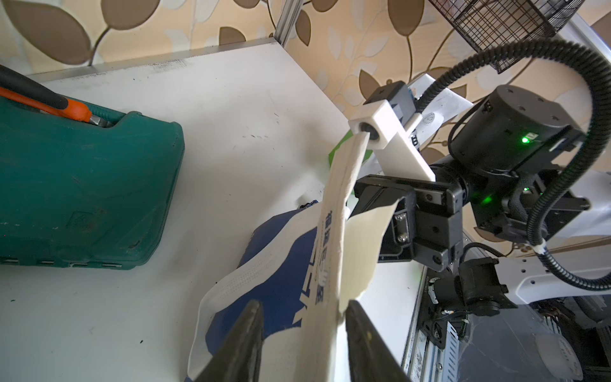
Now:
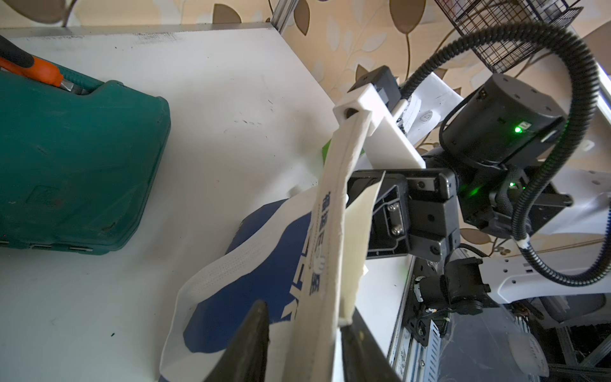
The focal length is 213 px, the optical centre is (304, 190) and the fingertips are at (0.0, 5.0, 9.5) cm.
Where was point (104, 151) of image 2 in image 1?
[128, 176]
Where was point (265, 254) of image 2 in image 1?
[276, 264]
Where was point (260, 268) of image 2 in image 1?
[273, 277]
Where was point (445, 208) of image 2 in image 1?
[449, 222]
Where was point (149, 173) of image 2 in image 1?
[167, 193]
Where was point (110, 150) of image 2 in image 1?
[133, 175]
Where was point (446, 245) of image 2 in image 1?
[448, 256]
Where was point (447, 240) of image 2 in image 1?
[449, 251]
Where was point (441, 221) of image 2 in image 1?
[445, 234]
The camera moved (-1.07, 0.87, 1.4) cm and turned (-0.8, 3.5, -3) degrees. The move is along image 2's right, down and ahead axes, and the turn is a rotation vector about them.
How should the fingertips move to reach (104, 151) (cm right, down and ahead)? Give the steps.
Same point in image 1: (128, 176)
Lens distortion: small, but non-square pixels can throw off triangulation
Estimated depth ~ 22.5 cm
Right of the camera ~ -21.2 cm
Down from the camera ~ -3.9 cm
From the fingertips = (right, down, depth) - fingertips = (-21.2, -3.9, 22.5) - (0.0, 5.0, 9.5) = (-21.2, -8.9, 13.0) cm
Between the fingers? no
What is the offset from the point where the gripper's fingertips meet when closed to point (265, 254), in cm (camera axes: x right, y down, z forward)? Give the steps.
Same point in image 1: (276, 264)
Lens distortion: small
Without the rotation = (276, 264) rotated by (0.8, -3.5, 3) degrees = (259, 260)
Shift in x = 259 - 265 = -6 px, too small to triangulate
Estimated depth ~ 17.2 cm
Right of the camera ~ -3.2 cm
Down from the camera ~ 4.8 cm
From the fingertips = (right, down, depth) - fingertips = (-3.2, 4.8, 17.2) - (0.0, 5.0, 9.5) = (-3.2, -0.2, 7.7) cm
Between the fingers? no
